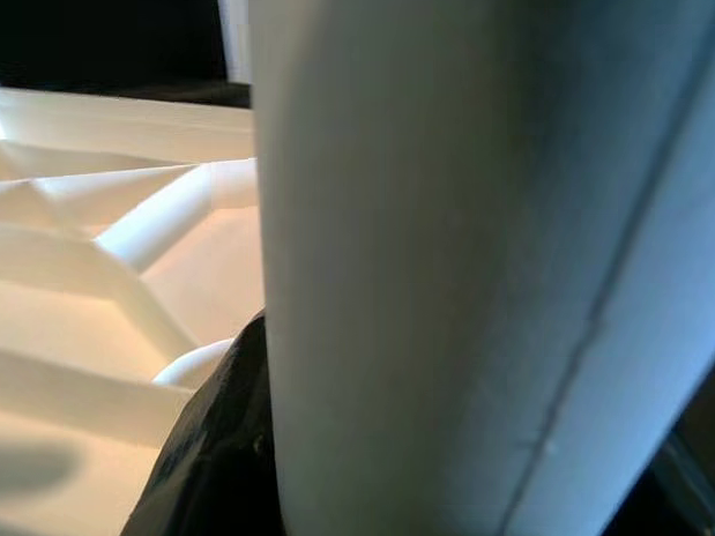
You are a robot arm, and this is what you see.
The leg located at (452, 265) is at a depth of 4.6 cm.
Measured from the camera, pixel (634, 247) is 4.4 cm away.
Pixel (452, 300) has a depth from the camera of 4.8 cm.
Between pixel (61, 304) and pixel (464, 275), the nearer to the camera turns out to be pixel (464, 275).
